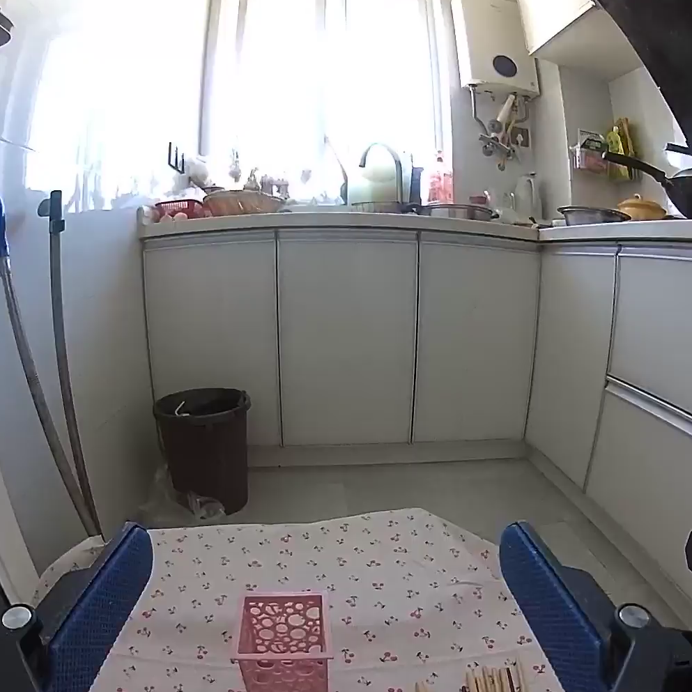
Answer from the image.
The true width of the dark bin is 21.6 centimetres.
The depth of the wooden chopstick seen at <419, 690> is 33.6 centimetres.
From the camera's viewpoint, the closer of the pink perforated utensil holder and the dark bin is the pink perforated utensil holder.
